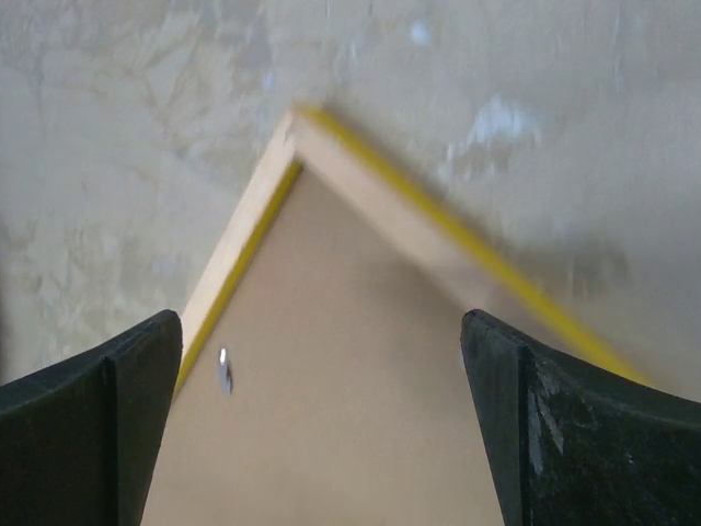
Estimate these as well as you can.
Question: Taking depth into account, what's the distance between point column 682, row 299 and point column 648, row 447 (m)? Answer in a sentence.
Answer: My estimate is 0.102 meters.

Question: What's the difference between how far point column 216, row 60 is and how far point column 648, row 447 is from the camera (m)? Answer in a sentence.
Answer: Point column 216, row 60 is 0.172 meters farther back.

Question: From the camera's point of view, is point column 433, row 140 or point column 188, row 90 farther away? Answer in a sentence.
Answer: Point column 188, row 90 is more distant.

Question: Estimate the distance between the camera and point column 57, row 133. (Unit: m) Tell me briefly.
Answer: 0.326 meters from the camera.

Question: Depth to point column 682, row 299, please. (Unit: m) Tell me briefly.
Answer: Somewhere near 0.147 meters.

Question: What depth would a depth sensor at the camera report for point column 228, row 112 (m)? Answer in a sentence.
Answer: That's 0.237 meters.

